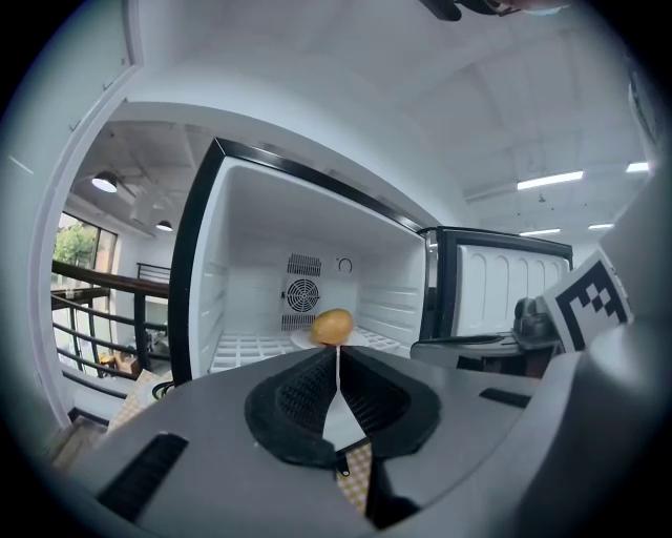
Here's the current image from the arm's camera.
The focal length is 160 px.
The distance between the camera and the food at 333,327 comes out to 27.0 centimeters.
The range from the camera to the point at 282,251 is 36.2 centimeters.
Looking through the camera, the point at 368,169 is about 130.4 centimeters away.
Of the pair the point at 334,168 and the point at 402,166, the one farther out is the point at 402,166.
